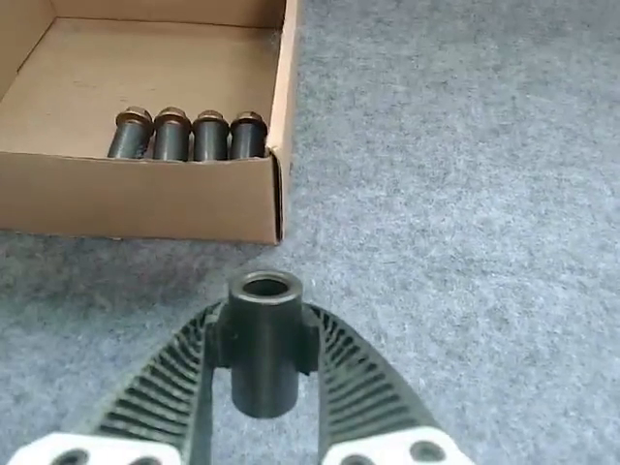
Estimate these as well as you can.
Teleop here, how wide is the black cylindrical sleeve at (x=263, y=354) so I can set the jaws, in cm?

1.7 cm

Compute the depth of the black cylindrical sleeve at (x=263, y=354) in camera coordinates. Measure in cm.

11.1 cm

